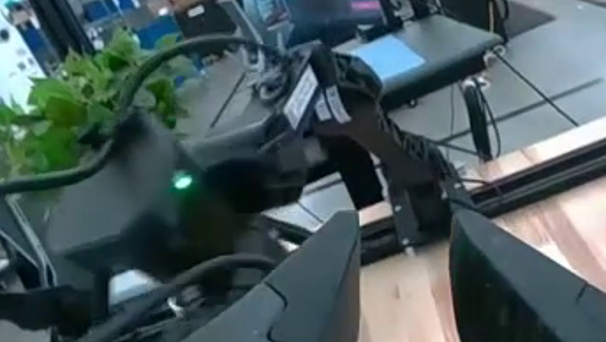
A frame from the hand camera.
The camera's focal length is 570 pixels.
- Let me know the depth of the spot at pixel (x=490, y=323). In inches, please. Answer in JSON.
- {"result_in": 3.2}
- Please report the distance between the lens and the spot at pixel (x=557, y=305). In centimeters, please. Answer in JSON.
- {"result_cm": 6.8}
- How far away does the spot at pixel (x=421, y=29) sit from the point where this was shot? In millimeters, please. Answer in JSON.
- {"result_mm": 1459}
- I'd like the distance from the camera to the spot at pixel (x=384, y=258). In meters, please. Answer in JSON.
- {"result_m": 0.880}
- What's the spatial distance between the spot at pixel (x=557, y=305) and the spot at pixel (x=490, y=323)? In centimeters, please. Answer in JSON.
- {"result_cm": 1.6}
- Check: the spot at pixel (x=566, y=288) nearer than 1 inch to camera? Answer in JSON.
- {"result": false}
